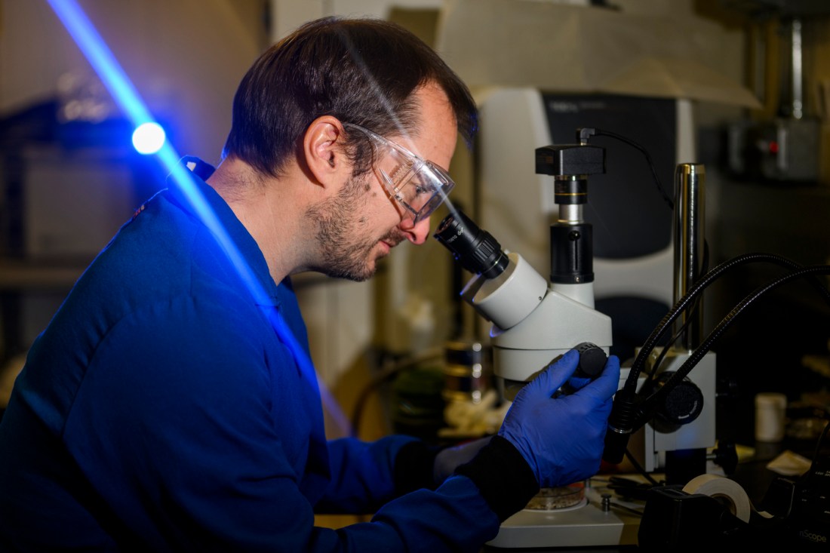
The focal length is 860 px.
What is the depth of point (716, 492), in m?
0.980
